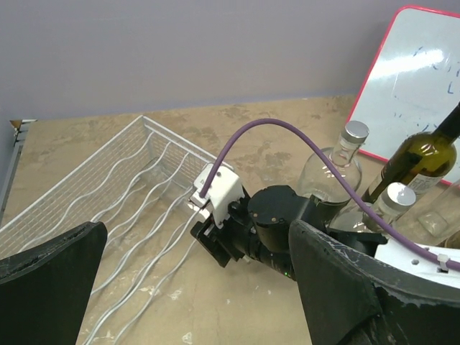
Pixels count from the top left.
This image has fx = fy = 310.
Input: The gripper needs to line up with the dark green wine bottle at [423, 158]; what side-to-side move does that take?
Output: The off-center distance of the dark green wine bottle at [423, 158] from the gripper centerline is 313 mm right.
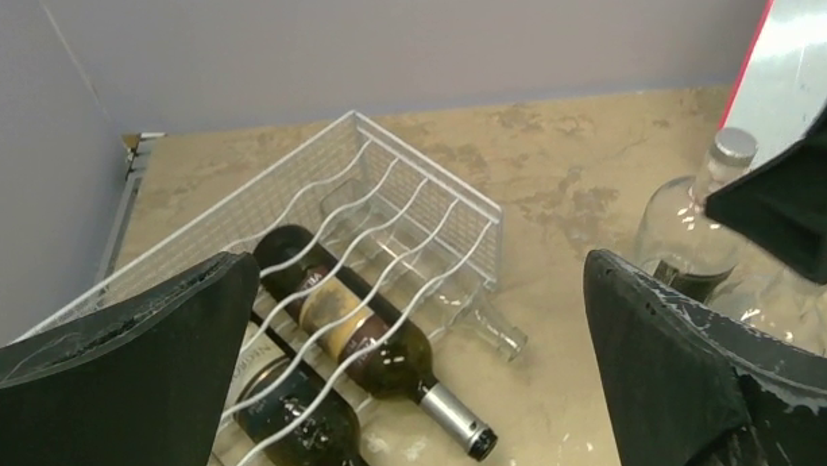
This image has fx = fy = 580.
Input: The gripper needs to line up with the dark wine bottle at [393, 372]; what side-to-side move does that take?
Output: The off-center distance of the dark wine bottle at [393, 372] from the gripper centerline is 39 mm left.
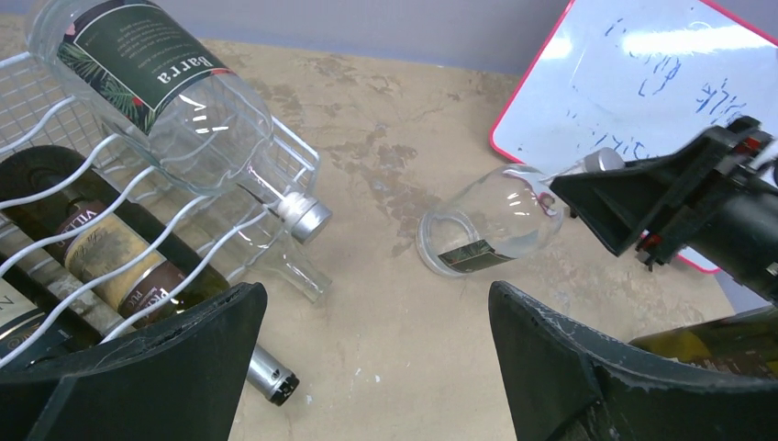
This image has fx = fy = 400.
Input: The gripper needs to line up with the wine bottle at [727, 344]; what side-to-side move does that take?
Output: The off-center distance of the wine bottle at [727, 344] from the gripper centerline is 352 mm right.
